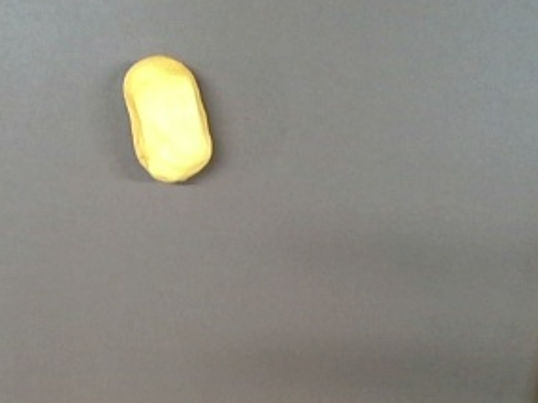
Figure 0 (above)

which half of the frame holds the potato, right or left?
Left
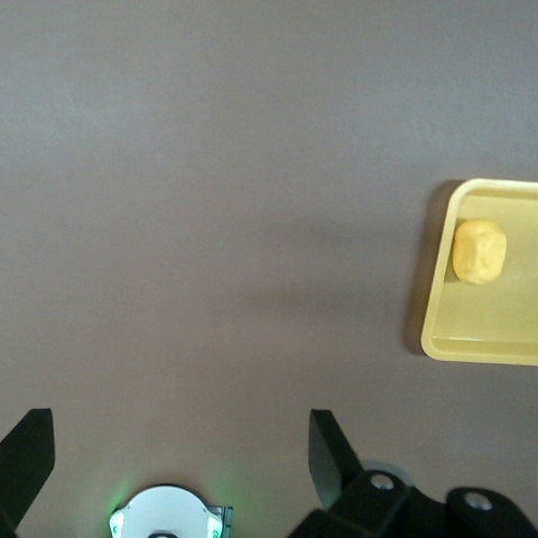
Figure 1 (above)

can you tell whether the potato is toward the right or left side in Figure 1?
Right
